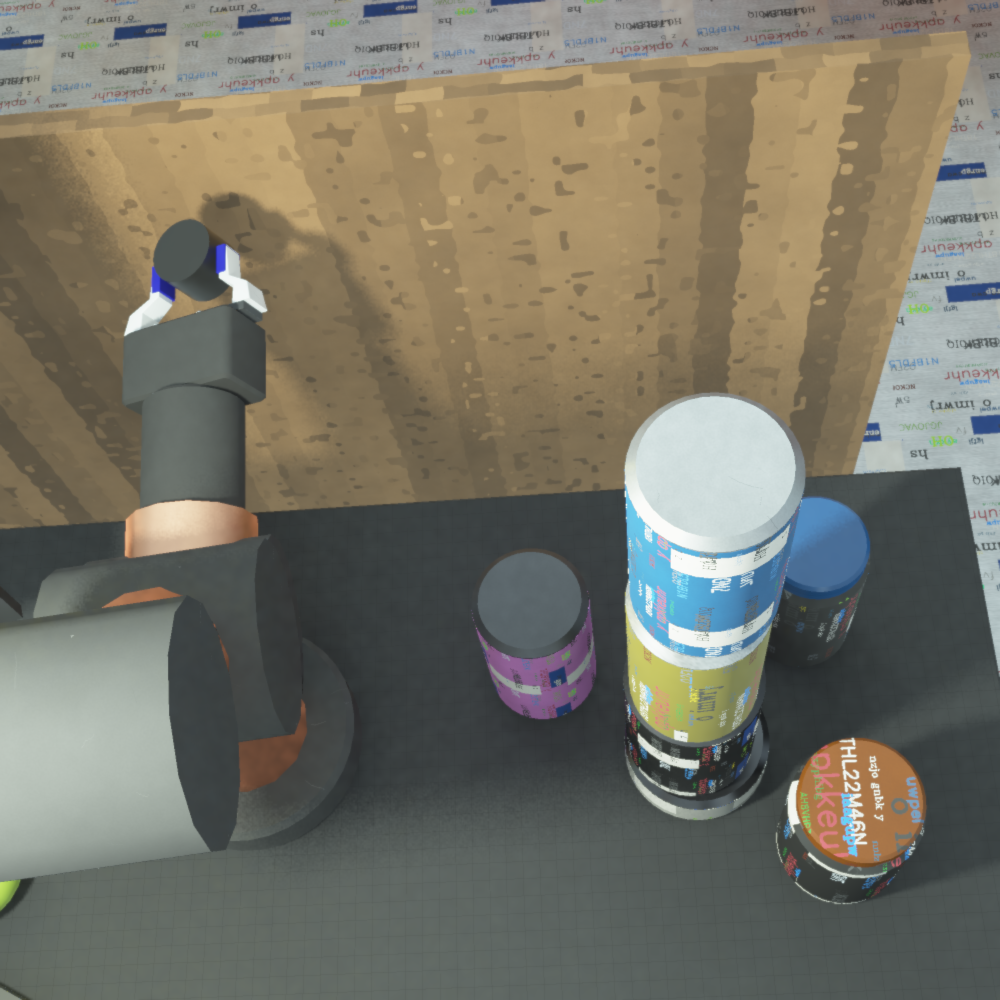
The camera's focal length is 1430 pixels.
Input: From where this photo was taken, how far away is the can at (536, 632) (inches)?
Output: around 30.9 inches
Input: Which one is farther, camera-wise: the cylinder at (190, 260) or the jar at (820, 583)?
Output: the cylinder
Input: Compare the point at (354, 763) with the point at (255, 498): which one is closer to the camera?
Output: the point at (354, 763)
Input: Can you tell if the point at (836, 845) is closer to the camera than the point at (33, 588)?
Output: yes
